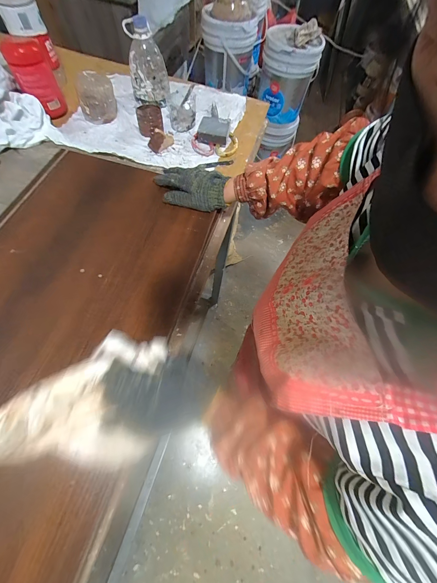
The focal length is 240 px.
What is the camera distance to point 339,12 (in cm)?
166.5

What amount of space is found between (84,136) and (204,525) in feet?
4.46

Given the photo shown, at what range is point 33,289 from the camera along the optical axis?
1.289 feet

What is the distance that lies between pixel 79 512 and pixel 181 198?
0.48 metres

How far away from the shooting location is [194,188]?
0.45 metres

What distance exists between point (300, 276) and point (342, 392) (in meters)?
0.12

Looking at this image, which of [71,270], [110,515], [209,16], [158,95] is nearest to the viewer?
[110,515]

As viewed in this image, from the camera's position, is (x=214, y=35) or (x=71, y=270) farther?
(x=214, y=35)

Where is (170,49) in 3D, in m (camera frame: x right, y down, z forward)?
(-0.247, -1.246, 1.259)

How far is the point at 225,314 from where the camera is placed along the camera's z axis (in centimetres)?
132.1

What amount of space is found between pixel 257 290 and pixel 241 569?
114.5 cm

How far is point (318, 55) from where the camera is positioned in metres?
1.19

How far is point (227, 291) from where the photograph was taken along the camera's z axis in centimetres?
138.9

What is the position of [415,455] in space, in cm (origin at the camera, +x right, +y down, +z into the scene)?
(12.2, 10.2, 15.1)

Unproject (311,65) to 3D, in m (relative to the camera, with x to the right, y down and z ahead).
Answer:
(0.457, -1.114, 1.203)

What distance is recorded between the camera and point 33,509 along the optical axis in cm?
27.3

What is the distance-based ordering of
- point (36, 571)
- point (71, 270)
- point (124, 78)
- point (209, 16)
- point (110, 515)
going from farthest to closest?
1. point (209, 16)
2. point (124, 78)
3. point (71, 270)
4. point (110, 515)
5. point (36, 571)

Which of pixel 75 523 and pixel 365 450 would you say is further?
pixel 75 523

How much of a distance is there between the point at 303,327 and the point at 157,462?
1.06 metres

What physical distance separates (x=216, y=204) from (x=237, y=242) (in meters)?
1.05

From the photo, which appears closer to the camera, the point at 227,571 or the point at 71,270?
the point at 71,270

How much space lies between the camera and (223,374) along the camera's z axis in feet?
3.89

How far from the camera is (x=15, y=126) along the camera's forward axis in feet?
1.93
